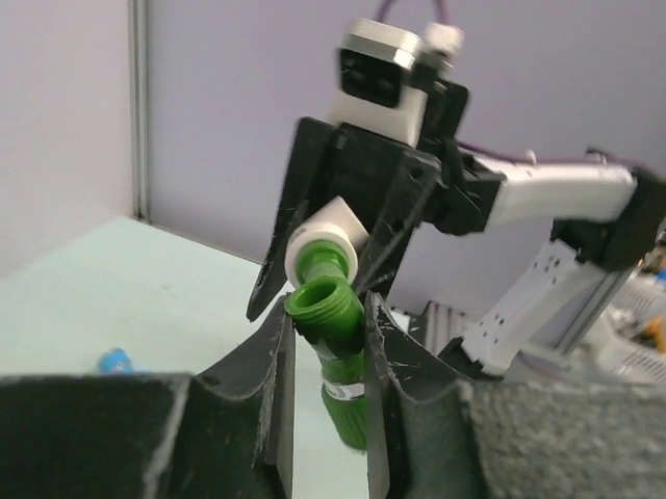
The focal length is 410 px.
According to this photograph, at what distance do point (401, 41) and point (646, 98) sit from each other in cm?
64.0

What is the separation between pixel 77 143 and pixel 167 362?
1.495 feet

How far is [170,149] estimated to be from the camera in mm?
915

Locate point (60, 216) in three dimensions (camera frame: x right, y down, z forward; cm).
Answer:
(-53.1, -6.9, 77.5)

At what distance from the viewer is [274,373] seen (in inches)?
3.30

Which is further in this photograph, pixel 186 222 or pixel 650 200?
pixel 186 222

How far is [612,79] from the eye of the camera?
25.45 inches

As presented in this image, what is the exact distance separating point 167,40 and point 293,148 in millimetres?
729

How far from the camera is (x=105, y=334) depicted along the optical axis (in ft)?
2.118

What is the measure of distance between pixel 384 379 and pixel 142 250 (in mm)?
870

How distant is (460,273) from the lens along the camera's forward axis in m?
0.875

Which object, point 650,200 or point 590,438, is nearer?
point 590,438

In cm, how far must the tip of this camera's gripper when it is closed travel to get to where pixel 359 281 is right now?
8.4

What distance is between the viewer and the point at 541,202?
40.0cm

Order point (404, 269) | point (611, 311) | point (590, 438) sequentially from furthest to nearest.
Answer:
point (611, 311), point (404, 269), point (590, 438)

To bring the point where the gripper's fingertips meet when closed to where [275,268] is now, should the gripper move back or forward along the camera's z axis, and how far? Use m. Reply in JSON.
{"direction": "forward", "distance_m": 0.094}

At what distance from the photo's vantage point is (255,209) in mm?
929

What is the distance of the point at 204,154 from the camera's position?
0.900m

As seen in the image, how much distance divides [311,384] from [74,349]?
36.5 centimetres

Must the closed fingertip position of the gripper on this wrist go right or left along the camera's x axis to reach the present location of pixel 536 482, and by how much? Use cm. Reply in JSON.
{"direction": "right", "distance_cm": 1.9}

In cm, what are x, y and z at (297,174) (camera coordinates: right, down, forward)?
(-2.4, -4.8, 25.0)

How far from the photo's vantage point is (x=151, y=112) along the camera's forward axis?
34.80 inches

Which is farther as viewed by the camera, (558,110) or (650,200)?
(558,110)

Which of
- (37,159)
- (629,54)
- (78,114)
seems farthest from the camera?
(78,114)

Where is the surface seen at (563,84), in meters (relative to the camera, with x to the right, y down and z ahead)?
(0.375, -0.278, 0.665)

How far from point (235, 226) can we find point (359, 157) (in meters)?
0.752

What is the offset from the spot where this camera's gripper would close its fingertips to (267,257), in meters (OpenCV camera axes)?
(-0.039, -0.015, 0.095)
